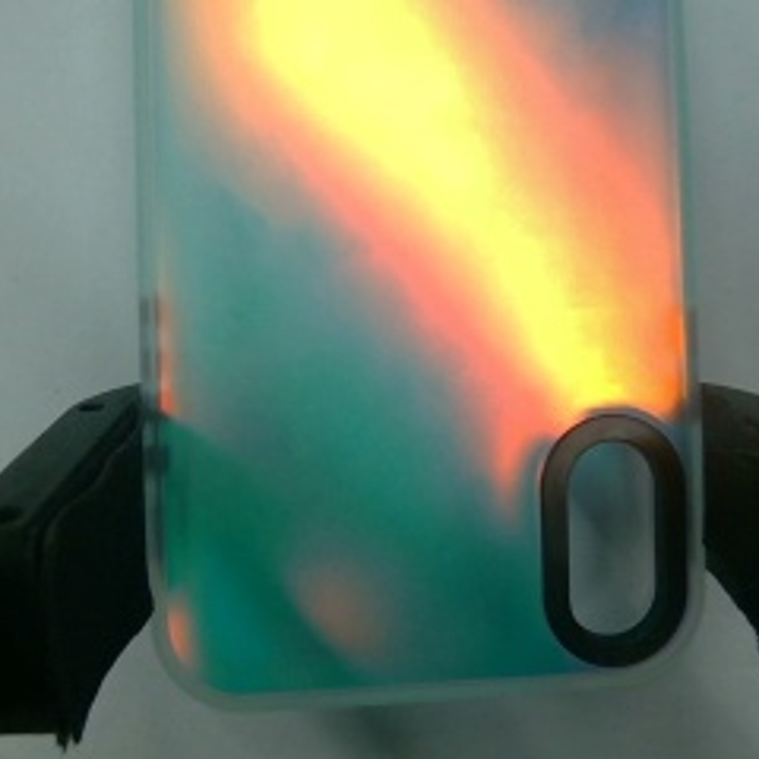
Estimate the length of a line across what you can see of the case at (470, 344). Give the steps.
True size ≈ 6.6 cm
Opposite edges: (142, 355), (683, 338)
Size in the image = √((683 − 142)² + (355 − 338)²) = 541 px
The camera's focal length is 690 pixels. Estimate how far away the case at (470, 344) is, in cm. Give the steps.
Distance = focal length × true size ÷ size in the image = 690 × 6.6 ÷ 541 = 8.4 cm
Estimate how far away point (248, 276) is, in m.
0.083
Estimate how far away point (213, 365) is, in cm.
8.1
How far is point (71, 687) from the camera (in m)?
0.066
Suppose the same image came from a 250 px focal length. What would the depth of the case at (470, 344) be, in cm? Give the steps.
Distance = focal length × true size ÷ size in the image = 250 × 6.6 ÷ 541 = 3.0 cm
